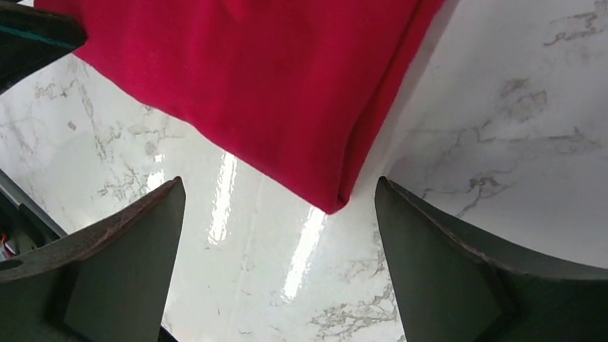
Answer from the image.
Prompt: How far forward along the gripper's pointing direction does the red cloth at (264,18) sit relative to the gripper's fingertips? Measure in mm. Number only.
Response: 35

